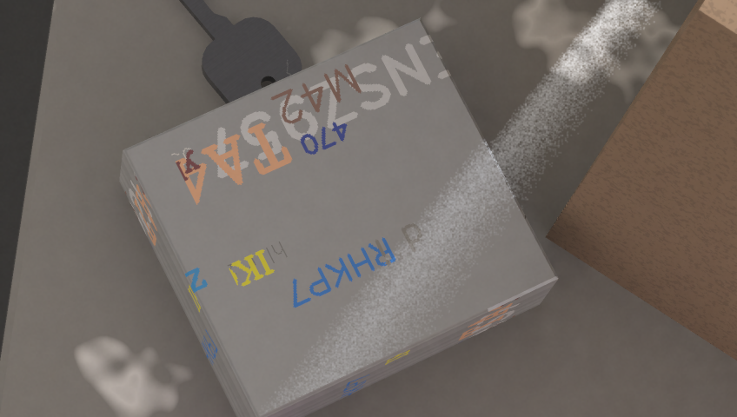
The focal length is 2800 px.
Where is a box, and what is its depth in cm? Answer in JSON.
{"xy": [335, 226], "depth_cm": 67.9}
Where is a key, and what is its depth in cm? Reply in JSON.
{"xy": [242, 53], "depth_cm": 71.4}
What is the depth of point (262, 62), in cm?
71.4
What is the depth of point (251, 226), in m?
0.677
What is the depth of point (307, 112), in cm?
68.6
